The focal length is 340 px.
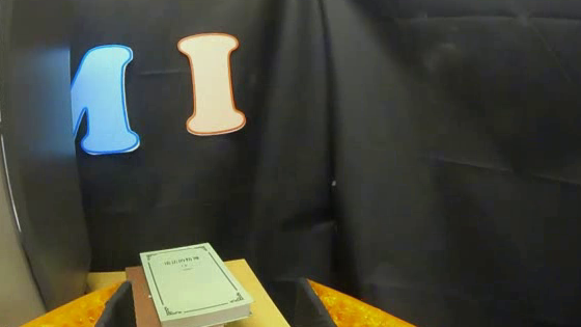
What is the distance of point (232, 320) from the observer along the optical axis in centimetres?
48.7

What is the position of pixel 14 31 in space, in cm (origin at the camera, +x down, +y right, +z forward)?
(-16.2, -28.4, 23.1)

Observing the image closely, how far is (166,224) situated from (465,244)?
75.9 centimetres

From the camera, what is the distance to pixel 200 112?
0.833 metres

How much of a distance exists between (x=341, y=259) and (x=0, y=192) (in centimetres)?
84.5

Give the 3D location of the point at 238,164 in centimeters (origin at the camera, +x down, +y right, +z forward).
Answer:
(0.4, -14.6, 91.6)

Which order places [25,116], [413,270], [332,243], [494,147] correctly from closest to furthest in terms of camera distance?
1. [25,116]
2. [494,147]
3. [413,270]
4. [332,243]

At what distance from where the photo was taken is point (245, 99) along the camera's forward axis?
89.5cm

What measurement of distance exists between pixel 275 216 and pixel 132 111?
1.760ft

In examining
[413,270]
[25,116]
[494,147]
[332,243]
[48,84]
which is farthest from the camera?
[332,243]

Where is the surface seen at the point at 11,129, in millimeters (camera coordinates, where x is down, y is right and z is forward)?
(-39, -289, 255)

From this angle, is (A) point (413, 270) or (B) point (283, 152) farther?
(B) point (283, 152)

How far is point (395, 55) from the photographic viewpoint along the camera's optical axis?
2.472ft

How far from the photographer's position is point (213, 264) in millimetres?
614

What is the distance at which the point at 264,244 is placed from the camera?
3.293 feet

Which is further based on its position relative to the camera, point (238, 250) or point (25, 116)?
point (238, 250)

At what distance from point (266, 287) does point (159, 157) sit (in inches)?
23.17

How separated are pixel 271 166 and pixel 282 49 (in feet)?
1.273

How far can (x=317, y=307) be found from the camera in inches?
4.68

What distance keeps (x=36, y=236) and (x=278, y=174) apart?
0.716 m

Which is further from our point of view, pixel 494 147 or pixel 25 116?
pixel 494 147

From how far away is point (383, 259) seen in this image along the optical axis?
80.8 cm

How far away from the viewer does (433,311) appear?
27.81 inches
